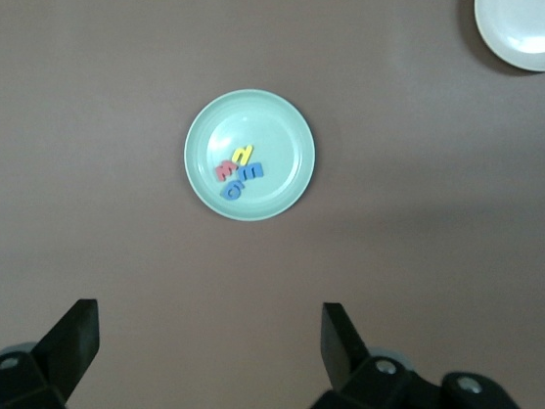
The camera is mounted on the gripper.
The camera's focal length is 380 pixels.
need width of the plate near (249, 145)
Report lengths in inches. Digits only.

7.9

